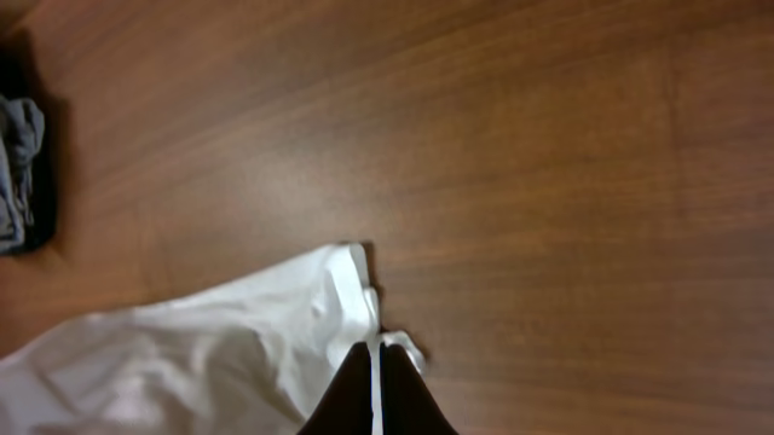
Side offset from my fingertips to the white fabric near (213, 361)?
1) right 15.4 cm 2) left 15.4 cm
2
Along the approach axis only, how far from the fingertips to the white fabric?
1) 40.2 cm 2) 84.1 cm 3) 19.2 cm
3
